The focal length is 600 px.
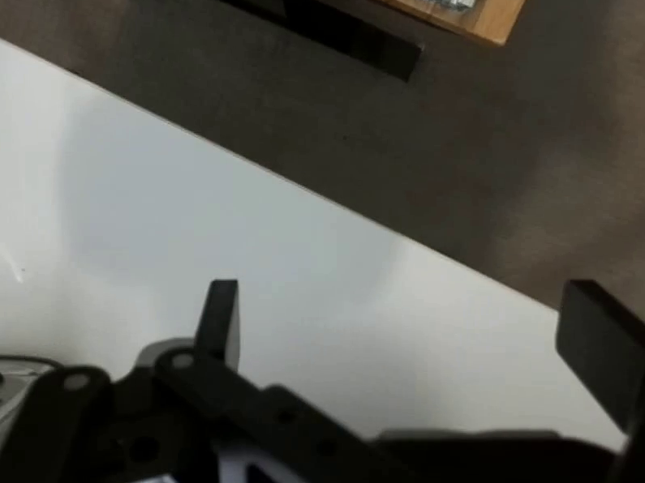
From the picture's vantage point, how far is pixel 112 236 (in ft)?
1.95

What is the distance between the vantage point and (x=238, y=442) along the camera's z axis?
0.09 m

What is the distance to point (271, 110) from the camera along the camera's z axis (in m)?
1.31

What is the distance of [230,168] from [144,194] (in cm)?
9.0

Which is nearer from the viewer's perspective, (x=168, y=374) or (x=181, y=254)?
(x=168, y=374)

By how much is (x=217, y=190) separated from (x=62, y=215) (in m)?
0.16

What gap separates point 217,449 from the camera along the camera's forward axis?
9.5 centimetres

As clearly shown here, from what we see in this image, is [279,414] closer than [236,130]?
Yes

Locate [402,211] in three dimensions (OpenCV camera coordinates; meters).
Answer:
(0.179, -0.069, 1.363)

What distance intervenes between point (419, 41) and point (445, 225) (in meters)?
0.41

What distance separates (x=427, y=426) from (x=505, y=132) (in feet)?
2.85

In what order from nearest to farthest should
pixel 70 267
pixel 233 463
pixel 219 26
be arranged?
pixel 233 463, pixel 70 267, pixel 219 26

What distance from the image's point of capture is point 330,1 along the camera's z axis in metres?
1.25

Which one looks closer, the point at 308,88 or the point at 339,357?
the point at 339,357

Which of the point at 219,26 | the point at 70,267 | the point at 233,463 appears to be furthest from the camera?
the point at 219,26

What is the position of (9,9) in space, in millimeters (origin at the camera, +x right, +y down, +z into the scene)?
(-675, -502, 1246)

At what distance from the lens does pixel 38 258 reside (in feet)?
1.96

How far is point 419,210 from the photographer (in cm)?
136.5

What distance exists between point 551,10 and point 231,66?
2.253ft

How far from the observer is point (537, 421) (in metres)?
0.65

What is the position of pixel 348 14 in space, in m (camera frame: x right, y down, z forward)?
(0.051, -0.459, 1.202)

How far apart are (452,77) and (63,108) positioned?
938mm

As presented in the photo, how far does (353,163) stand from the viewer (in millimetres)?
1337
